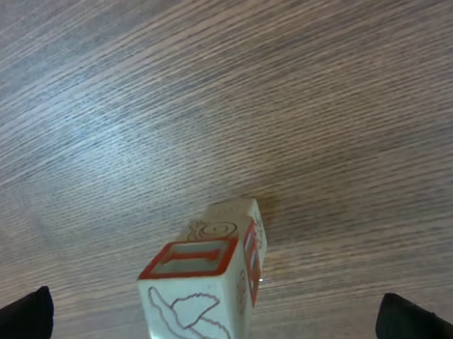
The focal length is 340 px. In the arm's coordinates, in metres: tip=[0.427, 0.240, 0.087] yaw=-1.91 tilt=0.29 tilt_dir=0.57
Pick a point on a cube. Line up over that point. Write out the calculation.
Cube: at (198, 281)
Where the gripper would land: (222, 288)
Gap right in the image ≈ -0.007 m
Gap up in the image ≈ 0.002 m
Image right, in the arm's axes = (cos(yaw), sin(yaw)) = (cos(-1.91), sin(-1.91)) = (-0.333, -0.943)
Image up, in the arm's axes = (-sin(yaw), cos(yaw)) = (0.943, -0.333)
Move = gap right × image right + gap up × image up = -0.007 × (-0.333, -0.943) + 0.002 × (0.943, -0.333) = (0.004, 0.006) m
Goal = tip + move = (0.427, 0.240) + (0.004, 0.006) = (0.431, 0.246) m
Length of the move = √(0.004² + 0.006²) = 0.007 m
Already lined up (within 0.02 m)? 0.007 < 0.02, so yes
